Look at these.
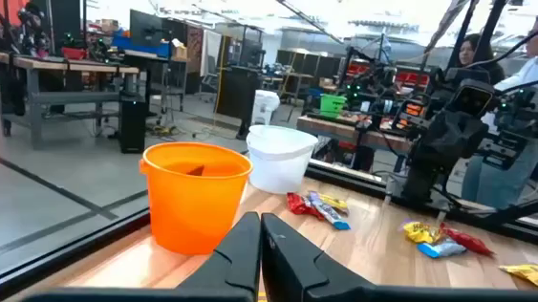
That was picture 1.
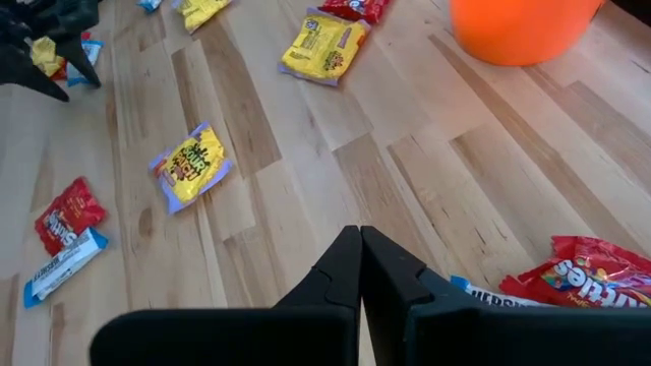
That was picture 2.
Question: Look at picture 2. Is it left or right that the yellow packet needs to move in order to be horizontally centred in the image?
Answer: right

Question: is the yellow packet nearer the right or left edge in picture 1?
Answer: right

